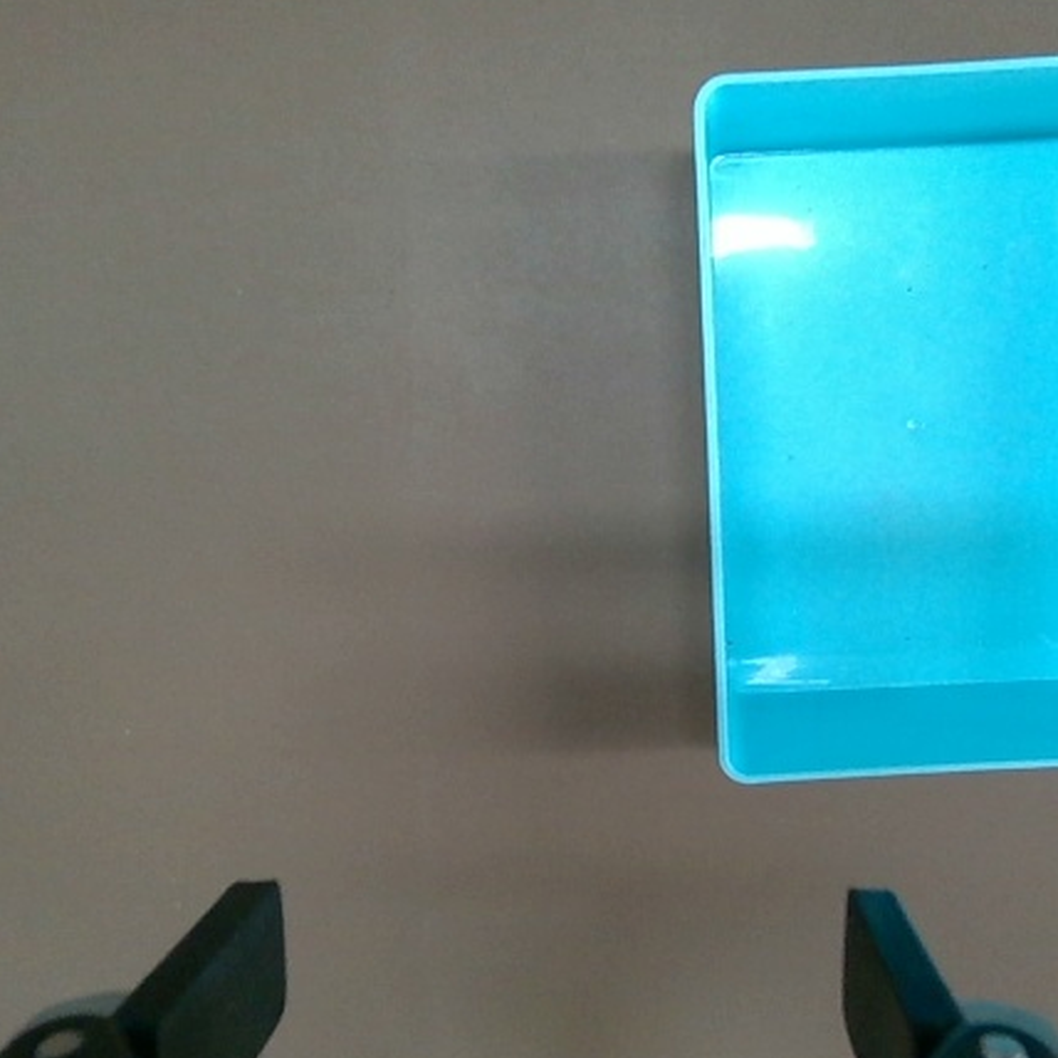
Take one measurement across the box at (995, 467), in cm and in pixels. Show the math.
Real size: about 31.6 cm
Opposite edges: (978, 65), (1008, 767)
Apparent size = sqrt((1008 - 978)^2 + (767 - 65)^2) = 703 px
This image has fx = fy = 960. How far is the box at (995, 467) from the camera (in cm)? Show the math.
Depth = focal length * real size / apparent size = 960 * 31.6 / 703 = 43.2 cm
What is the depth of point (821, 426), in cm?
52.7
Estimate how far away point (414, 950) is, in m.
0.593
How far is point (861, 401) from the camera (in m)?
0.524
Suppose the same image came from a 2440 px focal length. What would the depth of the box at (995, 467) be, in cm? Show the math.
Depth = focal length * real size / apparent size = 2440 * 31.6 / 703 = 109.7 cm
